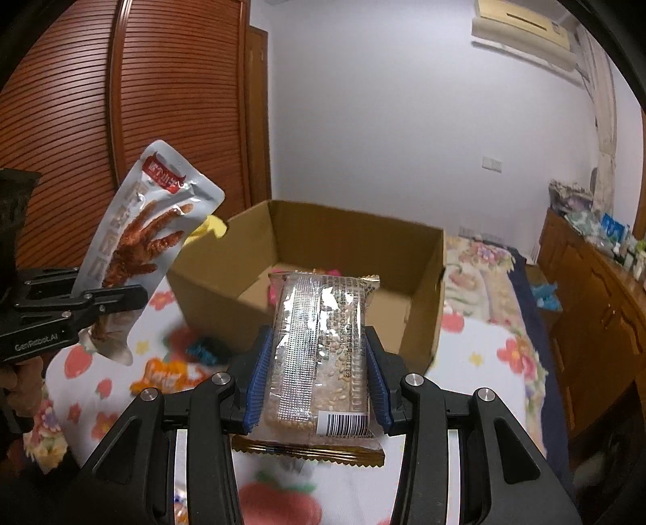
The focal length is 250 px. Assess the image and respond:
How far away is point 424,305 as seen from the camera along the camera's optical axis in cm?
25.9

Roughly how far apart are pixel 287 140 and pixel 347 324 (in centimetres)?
229.1

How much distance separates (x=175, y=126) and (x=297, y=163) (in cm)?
147.5

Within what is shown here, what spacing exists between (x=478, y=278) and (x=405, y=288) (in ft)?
2.48

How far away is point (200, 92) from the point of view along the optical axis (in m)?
0.80

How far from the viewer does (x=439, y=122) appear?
144.5 centimetres

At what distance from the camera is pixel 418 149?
1622 mm

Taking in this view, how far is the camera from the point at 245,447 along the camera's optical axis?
76mm

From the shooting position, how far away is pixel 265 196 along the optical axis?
2.27 metres

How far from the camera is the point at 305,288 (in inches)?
4.90

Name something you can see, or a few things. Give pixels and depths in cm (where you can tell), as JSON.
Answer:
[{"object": "strawberry-print tablecloth", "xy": [484, 355], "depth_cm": 26.8}, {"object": "box", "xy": [427, 291]}, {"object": "orange packet", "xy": [170, 378], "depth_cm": 23.7}, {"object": "clear sesame-bar packet", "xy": [323, 347]}]

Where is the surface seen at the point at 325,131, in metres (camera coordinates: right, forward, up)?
(0.073, 1.866, 1.141)

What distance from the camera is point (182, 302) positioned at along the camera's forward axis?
28.0 cm

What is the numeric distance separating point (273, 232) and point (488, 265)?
1049 mm

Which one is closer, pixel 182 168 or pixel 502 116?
pixel 182 168

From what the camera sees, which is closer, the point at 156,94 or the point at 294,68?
the point at 156,94

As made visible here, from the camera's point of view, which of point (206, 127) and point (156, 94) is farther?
point (206, 127)

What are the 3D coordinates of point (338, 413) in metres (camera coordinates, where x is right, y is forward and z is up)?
(0.008, 0.081, -0.054)
